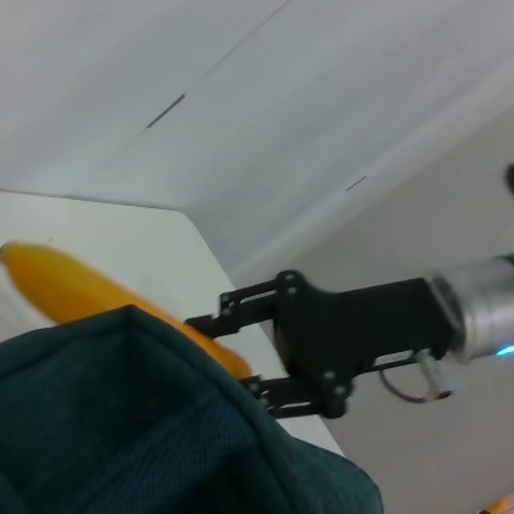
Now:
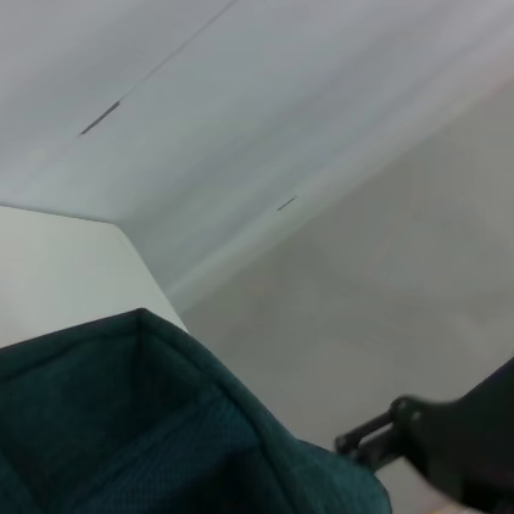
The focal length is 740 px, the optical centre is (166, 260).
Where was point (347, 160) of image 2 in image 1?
[419, 138]
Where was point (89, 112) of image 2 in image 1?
[153, 106]
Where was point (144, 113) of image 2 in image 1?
[207, 104]
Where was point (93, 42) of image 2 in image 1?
[156, 39]
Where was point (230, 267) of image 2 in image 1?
[296, 248]
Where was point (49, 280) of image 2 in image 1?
[114, 272]
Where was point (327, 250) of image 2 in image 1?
[397, 230]
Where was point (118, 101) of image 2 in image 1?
[182, 94]
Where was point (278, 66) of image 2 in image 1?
[346, 50]
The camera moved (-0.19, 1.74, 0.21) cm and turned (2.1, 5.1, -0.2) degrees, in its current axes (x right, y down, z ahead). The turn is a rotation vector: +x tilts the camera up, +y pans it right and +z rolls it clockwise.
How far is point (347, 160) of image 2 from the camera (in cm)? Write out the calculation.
In image 1: (419, 138)
Lens distortion: small
With the camera's turn undone = (419, 138) rotated by (-2.1, -5.1, 0.2) degrees = (347, 169)
Parallax in y = 169 - 160 = 9 px, too small to triangulate
Estimated depth ≈ 122.4 cm
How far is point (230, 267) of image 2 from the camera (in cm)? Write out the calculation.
In image 1: (296, 248)
Lens distortion: small
With the camera's turn undone = (296, 248) rotated by (-2.1, -5.1, 0.2) degrees = (229, 275)
Parallax in y = 275 - 267 = 8 px, too small to triangulate
Estimated depth ≈ 143.4 cm
